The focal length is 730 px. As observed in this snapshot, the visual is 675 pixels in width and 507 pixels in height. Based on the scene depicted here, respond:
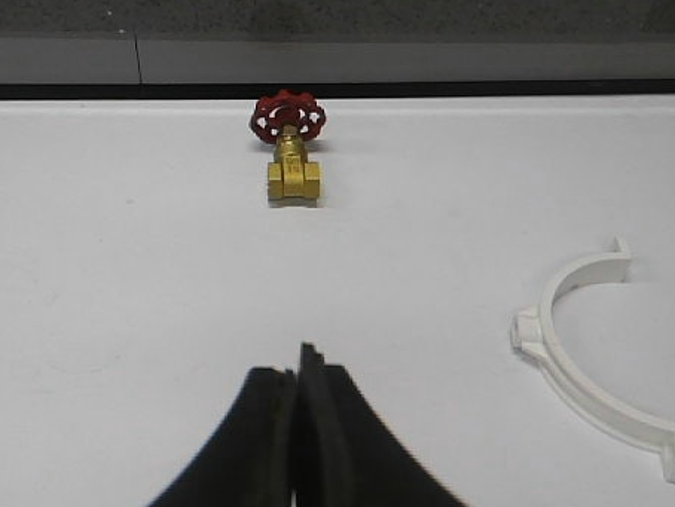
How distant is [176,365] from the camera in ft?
1.253

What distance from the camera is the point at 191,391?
37.1cm

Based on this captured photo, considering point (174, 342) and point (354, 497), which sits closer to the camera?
point (354, 497)

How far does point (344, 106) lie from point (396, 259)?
16.6cm

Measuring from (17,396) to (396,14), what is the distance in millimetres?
354

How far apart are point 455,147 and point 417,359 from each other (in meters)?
0.197

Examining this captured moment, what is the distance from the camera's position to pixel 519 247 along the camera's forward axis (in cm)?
46.8

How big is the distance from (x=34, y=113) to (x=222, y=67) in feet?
0.468

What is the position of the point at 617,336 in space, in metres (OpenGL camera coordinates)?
(0.156, -0.047, -0.421)

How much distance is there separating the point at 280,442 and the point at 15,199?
1.381 feet

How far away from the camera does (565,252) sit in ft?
1.533

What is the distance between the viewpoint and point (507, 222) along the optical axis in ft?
1.587

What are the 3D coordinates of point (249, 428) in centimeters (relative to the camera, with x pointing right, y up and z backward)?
(-1.2, -2.4, -9.8)

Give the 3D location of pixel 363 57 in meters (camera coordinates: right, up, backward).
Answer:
(0.020, 0.149, -0.556)

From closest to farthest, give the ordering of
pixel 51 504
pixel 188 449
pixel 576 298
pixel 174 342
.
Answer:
1. pixel 51 504
2. pixel 188 449
3. pixel 174 342
4. pixel 576 298

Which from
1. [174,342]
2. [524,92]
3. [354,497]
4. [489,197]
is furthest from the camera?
[524,92]

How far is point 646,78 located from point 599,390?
1.089ft

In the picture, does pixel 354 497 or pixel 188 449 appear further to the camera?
pixel 188 449

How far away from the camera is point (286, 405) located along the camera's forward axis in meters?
0.108

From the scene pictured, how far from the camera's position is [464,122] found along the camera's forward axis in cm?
56.0

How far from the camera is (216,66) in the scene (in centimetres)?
54.7

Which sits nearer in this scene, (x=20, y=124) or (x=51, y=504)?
(x=51, y=504)

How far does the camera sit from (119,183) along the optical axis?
1.578 feet
